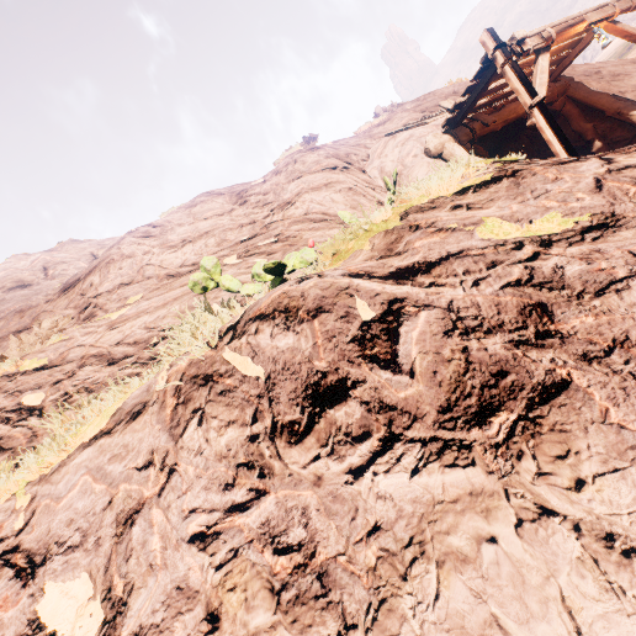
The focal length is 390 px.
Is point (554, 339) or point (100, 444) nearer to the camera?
point (554, 339)

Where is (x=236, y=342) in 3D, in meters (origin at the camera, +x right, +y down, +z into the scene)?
(-0.43, 0.12, 2.17)

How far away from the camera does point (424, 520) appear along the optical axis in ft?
4.04

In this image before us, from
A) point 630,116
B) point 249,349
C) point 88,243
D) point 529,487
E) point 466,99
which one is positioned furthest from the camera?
point 88,243

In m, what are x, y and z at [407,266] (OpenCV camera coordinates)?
(0.46, -0.27, 1.98)

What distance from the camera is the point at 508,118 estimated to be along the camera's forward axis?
29.9ft

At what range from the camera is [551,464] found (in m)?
1.13

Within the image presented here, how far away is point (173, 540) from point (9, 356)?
7105 mm

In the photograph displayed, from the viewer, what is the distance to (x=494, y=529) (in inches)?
43.4

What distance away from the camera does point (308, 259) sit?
111 inches

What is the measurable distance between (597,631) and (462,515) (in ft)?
1.24

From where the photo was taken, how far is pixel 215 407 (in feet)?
6.43

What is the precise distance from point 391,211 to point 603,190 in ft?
4.00

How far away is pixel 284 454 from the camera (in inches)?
66.0

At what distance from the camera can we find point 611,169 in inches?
78.3

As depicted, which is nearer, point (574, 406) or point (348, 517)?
point (574, 406)

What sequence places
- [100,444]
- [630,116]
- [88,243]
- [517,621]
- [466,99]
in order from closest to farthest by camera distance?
[517,621]
[100,444]
[466,99]
[630,116]
[88,243]

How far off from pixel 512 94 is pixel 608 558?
36.4 ft

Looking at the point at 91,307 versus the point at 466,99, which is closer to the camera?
the point at 466,99

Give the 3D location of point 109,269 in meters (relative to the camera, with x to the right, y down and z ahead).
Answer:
(-5.14, -1.25, 10.19)

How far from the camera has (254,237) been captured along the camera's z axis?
27.8 ft

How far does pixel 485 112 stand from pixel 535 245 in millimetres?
9495

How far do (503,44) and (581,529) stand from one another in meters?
8.02
